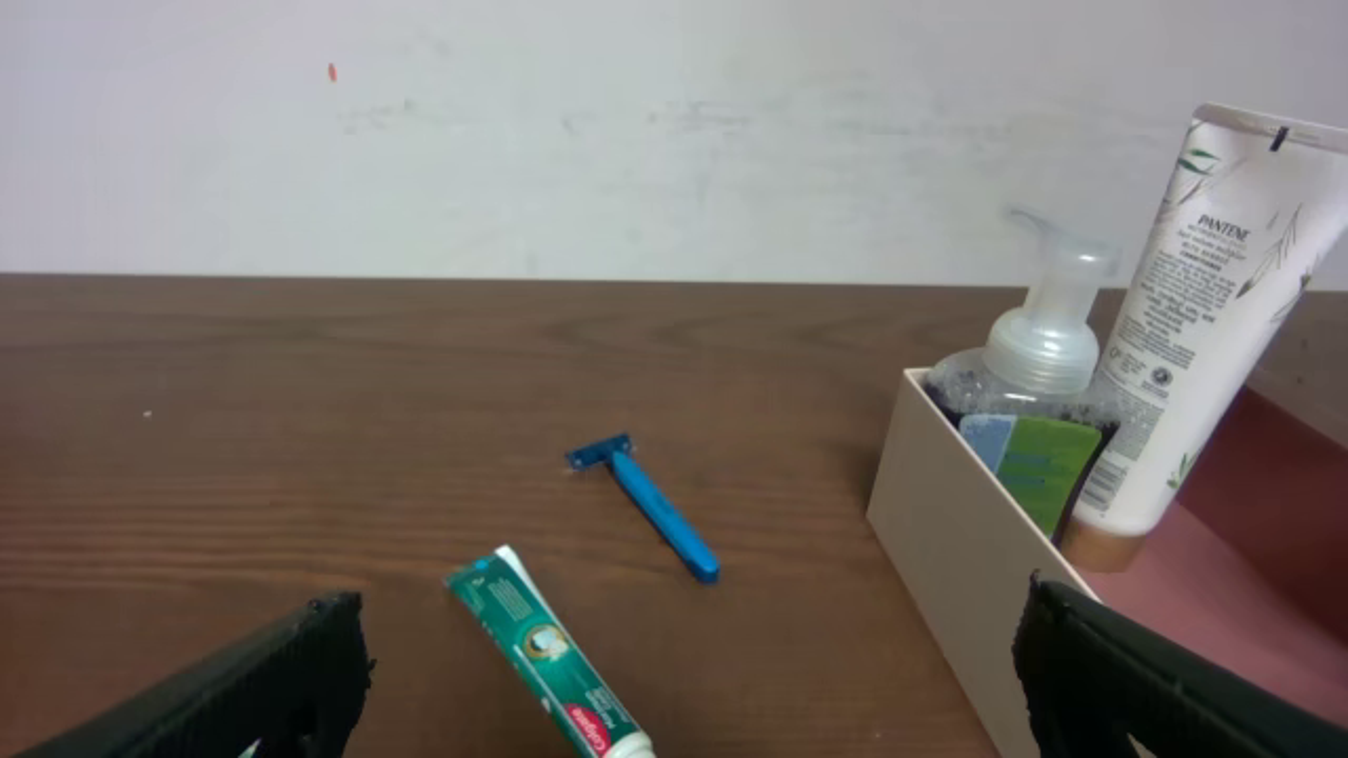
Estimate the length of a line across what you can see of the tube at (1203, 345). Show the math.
Real span: about 20.7 cm
Opposite edges: (1118, 570), (1288, 121)
Apparent span = sqrt((1288 - 1118)^2 + (570 - 121)^2) = 480 px
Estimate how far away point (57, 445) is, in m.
0.39
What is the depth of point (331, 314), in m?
0.54
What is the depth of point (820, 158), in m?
0.57
